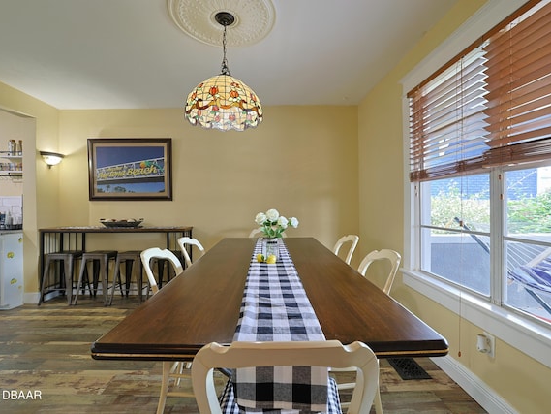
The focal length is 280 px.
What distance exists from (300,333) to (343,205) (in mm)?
3157

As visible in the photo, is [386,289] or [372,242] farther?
[372,242]

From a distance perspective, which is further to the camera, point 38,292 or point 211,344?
point 38,292

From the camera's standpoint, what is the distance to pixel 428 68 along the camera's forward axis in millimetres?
2147

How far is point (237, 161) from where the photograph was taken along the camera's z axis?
3865 millimetres

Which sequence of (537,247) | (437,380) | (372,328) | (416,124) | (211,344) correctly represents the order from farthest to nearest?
(416,124) → (437,380) → (537,247) → (372,328) → (211,344)

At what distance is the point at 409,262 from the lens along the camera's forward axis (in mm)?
2462

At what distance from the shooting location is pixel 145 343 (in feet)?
2.54

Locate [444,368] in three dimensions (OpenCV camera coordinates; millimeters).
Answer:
(1214, 1159, 2017)

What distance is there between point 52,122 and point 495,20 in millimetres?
4745

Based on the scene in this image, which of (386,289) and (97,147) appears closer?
(386,289)

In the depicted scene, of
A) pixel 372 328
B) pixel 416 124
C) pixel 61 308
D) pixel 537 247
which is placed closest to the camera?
pixel 372 328

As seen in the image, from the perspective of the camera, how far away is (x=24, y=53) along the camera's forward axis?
2432 mm

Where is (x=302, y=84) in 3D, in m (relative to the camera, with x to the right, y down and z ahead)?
(0.30, -1.36, 3.13)

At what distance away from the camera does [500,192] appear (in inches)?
62.3

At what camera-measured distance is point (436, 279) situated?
2165 millimetres

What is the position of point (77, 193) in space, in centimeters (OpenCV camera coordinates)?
(-276, -19, 388)

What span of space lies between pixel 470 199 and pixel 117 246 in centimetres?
404

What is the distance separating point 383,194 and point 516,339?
1.80m

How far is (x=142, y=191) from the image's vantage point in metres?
3.86

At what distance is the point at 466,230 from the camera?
6.11 ft

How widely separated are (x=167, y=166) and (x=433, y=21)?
10.8ft

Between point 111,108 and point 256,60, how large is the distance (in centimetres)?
242
